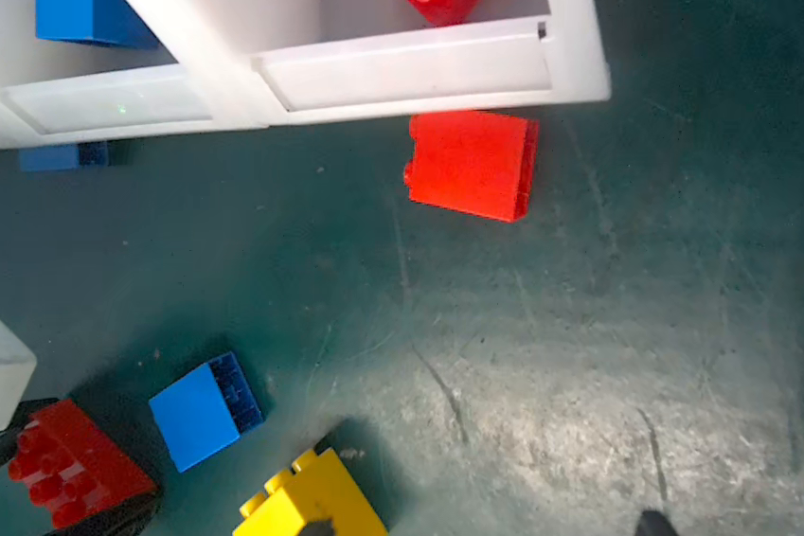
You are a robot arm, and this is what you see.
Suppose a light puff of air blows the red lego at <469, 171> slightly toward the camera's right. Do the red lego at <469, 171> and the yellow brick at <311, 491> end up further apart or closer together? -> further apart
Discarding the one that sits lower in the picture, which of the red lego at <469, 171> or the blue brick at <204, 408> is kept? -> the red lego
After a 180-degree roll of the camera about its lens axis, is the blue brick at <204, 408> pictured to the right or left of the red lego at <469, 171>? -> right
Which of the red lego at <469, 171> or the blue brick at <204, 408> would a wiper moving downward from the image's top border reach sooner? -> the red lego
